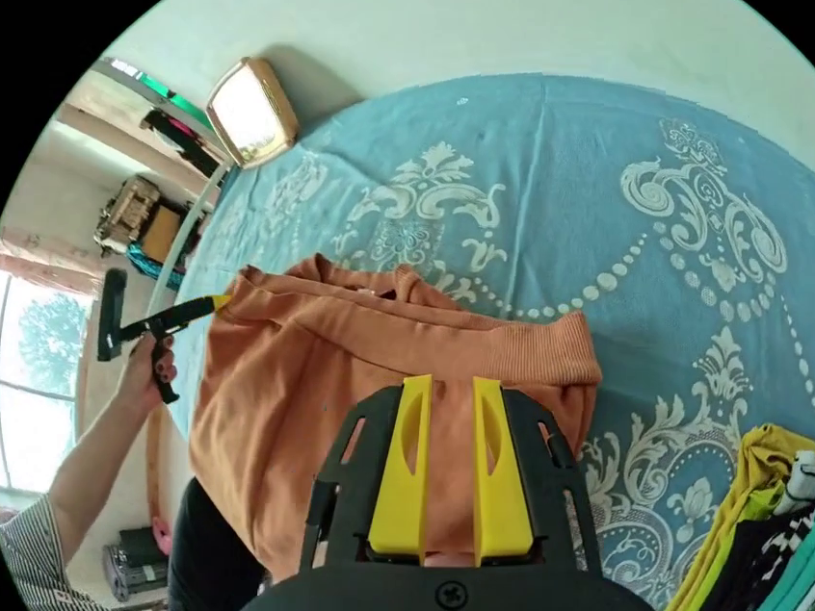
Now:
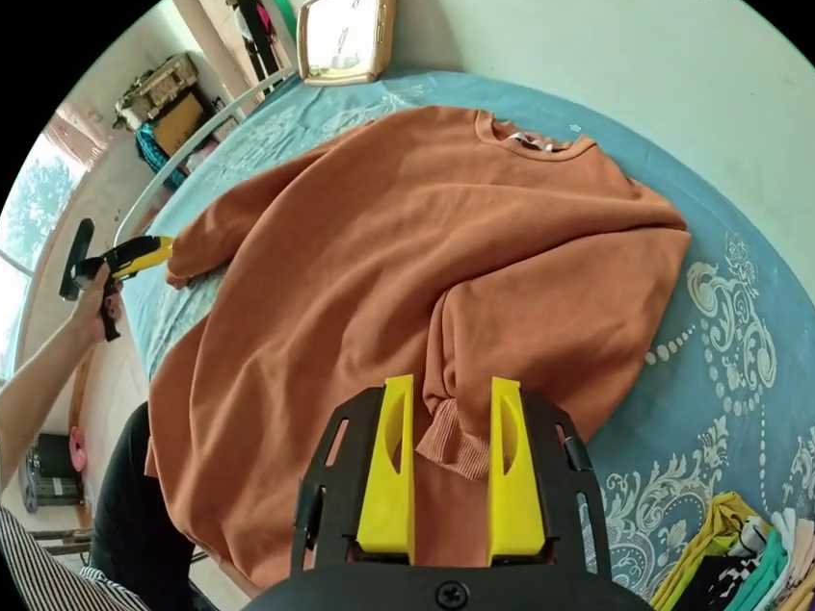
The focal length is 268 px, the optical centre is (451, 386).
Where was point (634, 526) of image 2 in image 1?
[627, 500]
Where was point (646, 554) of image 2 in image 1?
[657, 531]
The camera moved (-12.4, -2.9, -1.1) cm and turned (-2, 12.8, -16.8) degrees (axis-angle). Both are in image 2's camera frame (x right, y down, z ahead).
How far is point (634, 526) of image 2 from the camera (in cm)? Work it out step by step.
Match in image 1: (627, 500)
Lens distortion: too large to triangulate
Depth ≈ 22.2 cm
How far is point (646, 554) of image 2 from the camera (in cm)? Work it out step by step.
Match in image 1: (657, 531)
Lens distortion: too large to triangulate
Depth ≈ 21.4 cm
